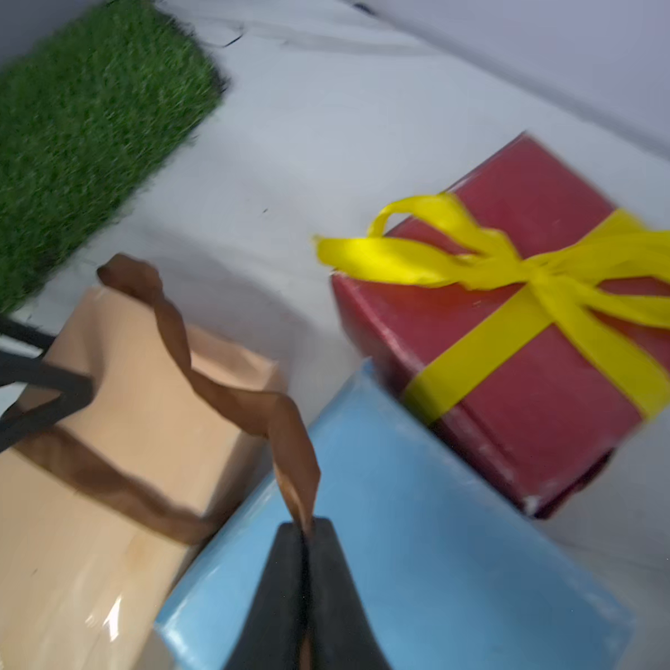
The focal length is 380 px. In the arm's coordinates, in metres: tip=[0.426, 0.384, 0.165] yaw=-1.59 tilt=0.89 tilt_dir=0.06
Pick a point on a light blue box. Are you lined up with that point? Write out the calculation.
Light blue box: at (438, 523)
Where the gripper would land if lowered straight down: (302, 541)
Error right in the image ≈ 0.048 m
Error up in the image ≈ 0.003 m
Image right, in the arm's axes = (cos(yaw), sin(yaw)) = (cos(-1.59), sin(-1.59)) = (-0.019, -1.000)
Image up, in the arm's axes = (-sin(yaw), cos(yaw)) = (1.000, -0.019)
Move = error right * image right + error up * image up = 0.048 * (-0.019, -1.000) + 0.003 * (1.000, -0.019) = (0.002, -0.048) m
New position = tip + move = (0.426, 0.384) + (0.002, -0.048) = (0.428, 0.336) m
Length of the move = sqrt(0.002^2 + (-0.048)^2) = 0.048 m
Lined up (within 0.02 m)? 0.048 >= 0.02, so no
